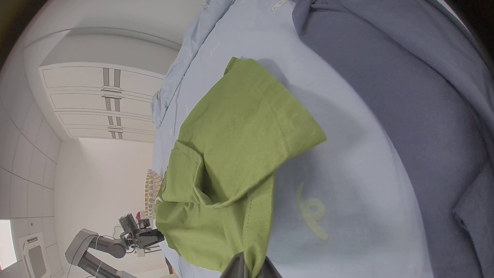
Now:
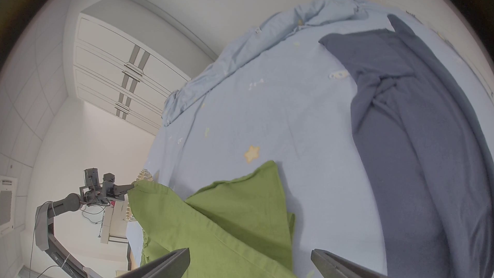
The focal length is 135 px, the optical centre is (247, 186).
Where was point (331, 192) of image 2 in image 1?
[294, 92]
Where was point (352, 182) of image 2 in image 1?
[313, 72]
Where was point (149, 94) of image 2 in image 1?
[134, 106]
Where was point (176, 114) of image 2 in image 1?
[163, 112]
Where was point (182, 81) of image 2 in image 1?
[160, 81]
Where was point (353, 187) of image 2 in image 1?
[316, 77]
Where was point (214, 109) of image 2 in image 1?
[189, 88]
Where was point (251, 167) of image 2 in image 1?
hidden
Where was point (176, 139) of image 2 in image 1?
[168, 132]
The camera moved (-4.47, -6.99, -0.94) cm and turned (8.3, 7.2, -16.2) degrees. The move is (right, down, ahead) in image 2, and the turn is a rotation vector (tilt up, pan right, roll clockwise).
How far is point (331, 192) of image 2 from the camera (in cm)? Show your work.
Match in image 1: (294, 92)
Lens distortion: too large to triangulate
Depth ≈ 14.4 cm
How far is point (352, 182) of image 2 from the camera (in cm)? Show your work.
Match in image 1: (313, 72)
Lens distortion: too large to triangulate
Depth ≈ 13.1 cm
